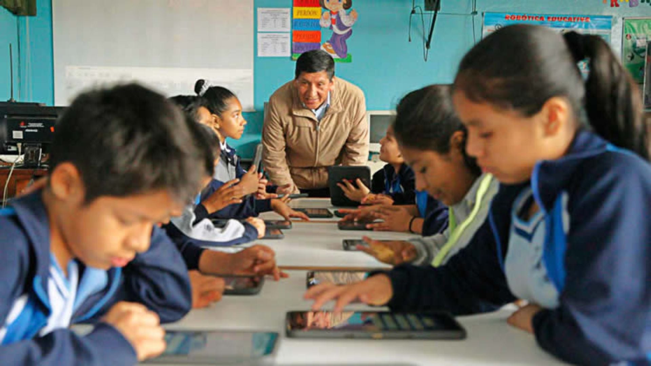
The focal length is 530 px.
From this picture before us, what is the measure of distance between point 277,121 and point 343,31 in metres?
1.44

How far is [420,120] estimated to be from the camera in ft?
3.75

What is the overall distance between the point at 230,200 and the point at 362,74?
2.65 meters

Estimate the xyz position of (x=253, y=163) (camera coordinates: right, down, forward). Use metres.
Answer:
(-0.53, -0.14, 3.87)

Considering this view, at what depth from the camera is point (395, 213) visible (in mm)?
1658

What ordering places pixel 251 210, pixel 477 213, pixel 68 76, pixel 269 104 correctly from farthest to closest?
pixel 68 76 → pixel 269 104 → pixel 251 210 → pixel 477 213

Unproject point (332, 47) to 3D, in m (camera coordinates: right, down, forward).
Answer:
(0.06, -1.03, 4.04)

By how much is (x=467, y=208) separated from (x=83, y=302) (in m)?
0.75

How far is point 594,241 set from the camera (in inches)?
23.8

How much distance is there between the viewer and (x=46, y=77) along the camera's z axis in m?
4.03

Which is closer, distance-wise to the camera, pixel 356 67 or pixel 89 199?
pixel 89 199

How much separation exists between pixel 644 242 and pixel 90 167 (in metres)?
0.64

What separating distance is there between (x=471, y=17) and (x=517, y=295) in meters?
3.66

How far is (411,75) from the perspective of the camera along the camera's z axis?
411cm

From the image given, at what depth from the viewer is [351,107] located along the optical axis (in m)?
3.00

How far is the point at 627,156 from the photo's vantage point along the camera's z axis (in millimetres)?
633

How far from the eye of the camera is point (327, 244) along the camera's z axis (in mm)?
1392

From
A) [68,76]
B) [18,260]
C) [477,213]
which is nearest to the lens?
[18,260]

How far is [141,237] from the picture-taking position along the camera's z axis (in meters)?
0.65

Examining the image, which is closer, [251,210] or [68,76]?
[251,210]

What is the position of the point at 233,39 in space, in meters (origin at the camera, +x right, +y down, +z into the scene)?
(-0.70, -1.09, 4.02)

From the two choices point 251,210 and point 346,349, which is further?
point 251,210

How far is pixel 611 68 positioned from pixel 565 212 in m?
0.21
